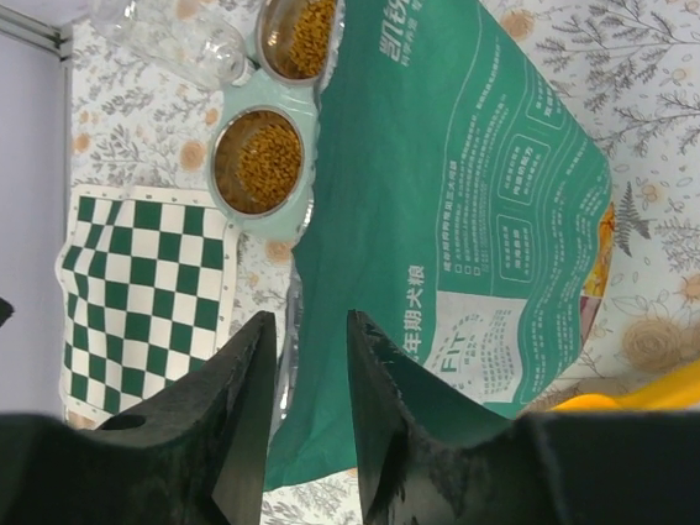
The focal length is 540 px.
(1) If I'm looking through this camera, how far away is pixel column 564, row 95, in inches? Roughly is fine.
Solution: Maybe 19 in.
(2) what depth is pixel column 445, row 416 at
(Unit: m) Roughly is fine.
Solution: About 0.08 m from the camera.
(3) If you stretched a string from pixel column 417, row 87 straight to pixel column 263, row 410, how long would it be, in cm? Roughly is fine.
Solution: The distance is about 14 cm.
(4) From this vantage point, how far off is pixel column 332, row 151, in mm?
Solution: It's about 163 mm away.
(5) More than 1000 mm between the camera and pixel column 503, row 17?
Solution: No.
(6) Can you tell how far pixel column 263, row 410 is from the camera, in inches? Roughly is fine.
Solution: Pixel column 263, row 410 sits about 4 in away.
